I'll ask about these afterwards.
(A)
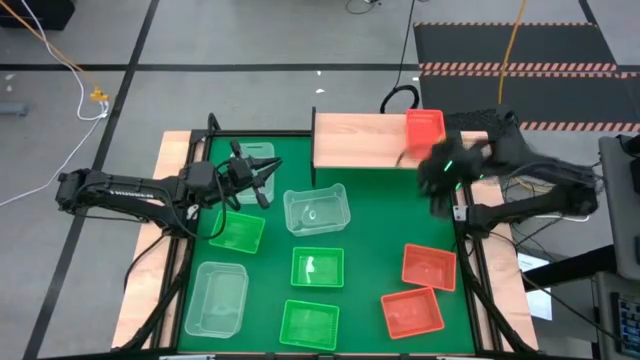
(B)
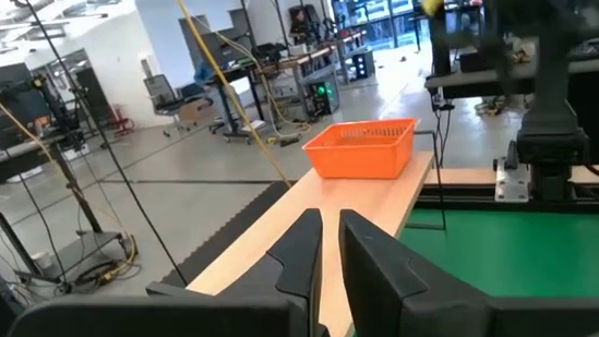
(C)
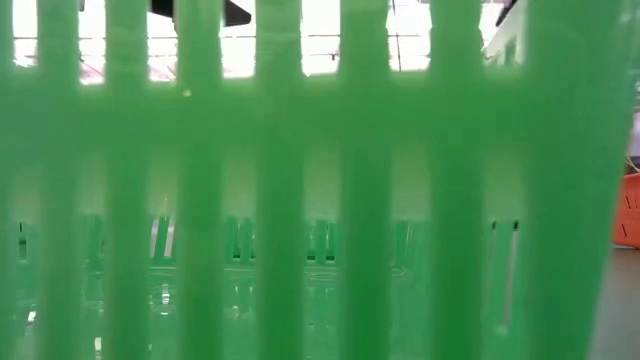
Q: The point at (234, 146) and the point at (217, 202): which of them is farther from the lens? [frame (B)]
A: The point at (234, 146).
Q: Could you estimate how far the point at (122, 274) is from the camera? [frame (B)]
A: About 2.38 m.
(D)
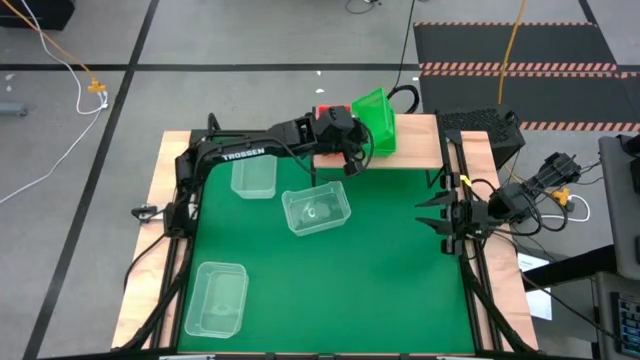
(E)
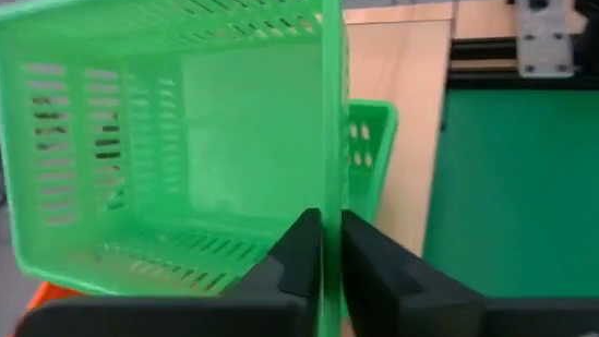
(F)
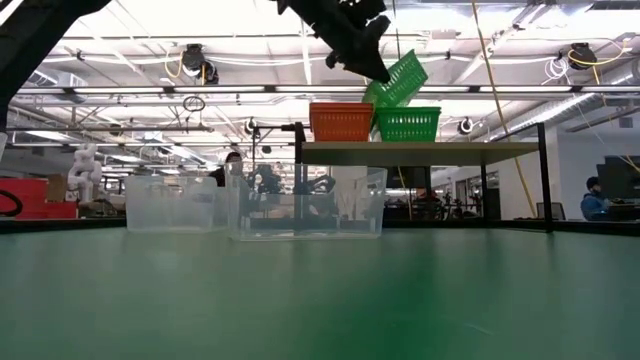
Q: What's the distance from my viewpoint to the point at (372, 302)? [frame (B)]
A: About 0.07 m.
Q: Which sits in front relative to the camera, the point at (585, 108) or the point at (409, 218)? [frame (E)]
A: The point at (409, 218).
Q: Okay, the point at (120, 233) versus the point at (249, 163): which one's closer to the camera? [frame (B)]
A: The point at (120, 233).
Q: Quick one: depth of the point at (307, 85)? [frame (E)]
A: About 0.18 m.
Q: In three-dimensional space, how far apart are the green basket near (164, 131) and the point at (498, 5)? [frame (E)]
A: About 0.46 m.
